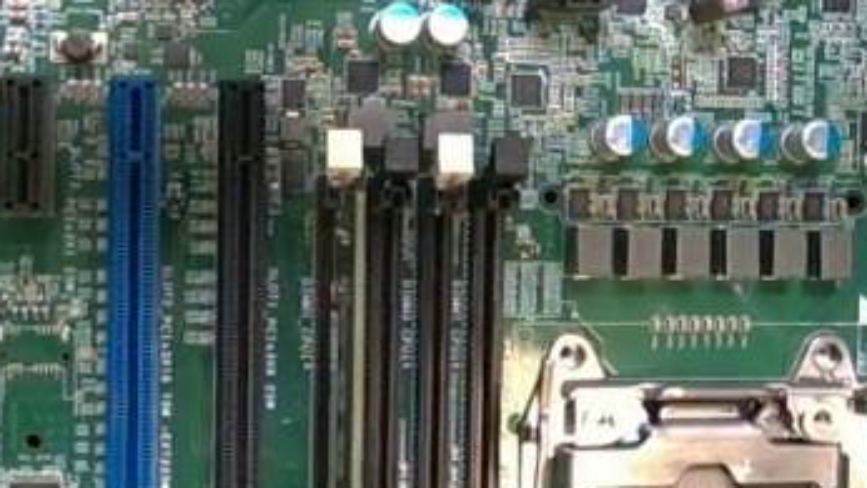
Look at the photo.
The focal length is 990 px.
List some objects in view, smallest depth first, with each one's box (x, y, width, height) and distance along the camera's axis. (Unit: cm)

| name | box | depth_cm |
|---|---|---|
| cylindrical capacitor | [649, 115, 50, 48] | 19.6 |
| cylindrical capacitor | [714, 118, 50, 47] | 19.8 |

